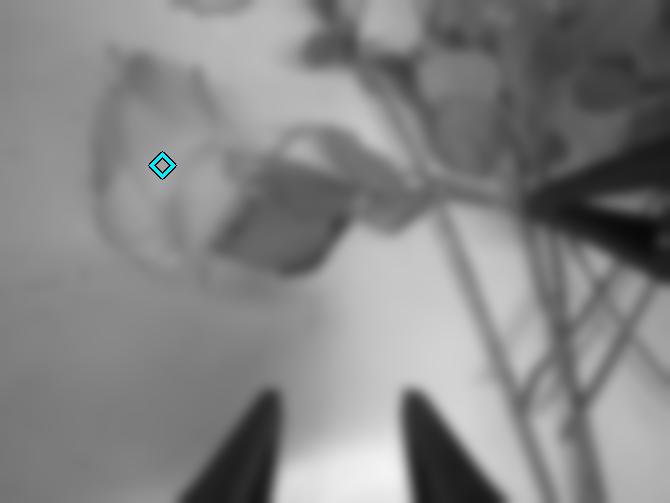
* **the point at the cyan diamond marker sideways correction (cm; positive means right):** -6
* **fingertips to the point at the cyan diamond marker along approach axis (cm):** 3
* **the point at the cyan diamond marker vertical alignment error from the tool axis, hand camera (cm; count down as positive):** -7
